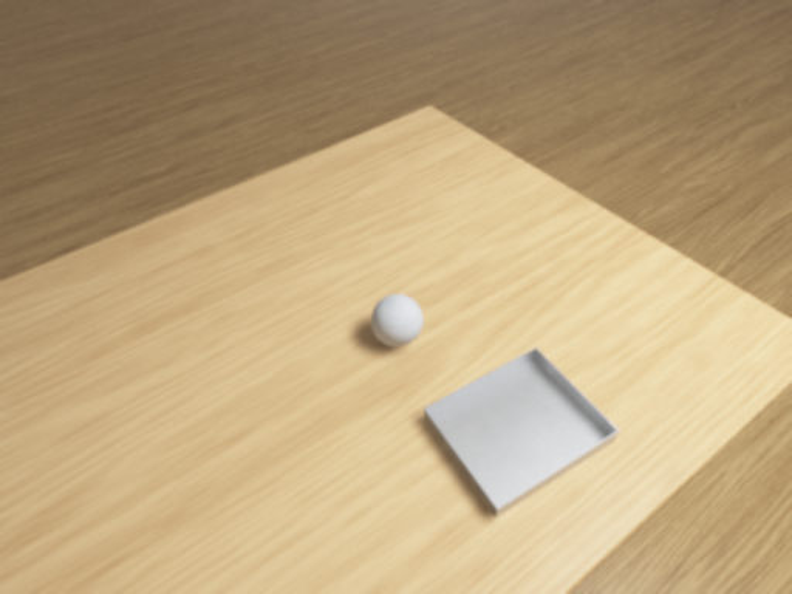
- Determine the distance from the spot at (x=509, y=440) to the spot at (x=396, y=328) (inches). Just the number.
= 7
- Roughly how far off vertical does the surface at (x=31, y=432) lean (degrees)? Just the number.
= 90
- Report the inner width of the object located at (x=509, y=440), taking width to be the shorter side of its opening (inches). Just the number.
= 5
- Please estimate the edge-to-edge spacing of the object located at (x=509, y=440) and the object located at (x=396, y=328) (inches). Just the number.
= 4
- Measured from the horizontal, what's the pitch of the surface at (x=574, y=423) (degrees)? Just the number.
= 0
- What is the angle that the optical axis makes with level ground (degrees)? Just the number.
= 46
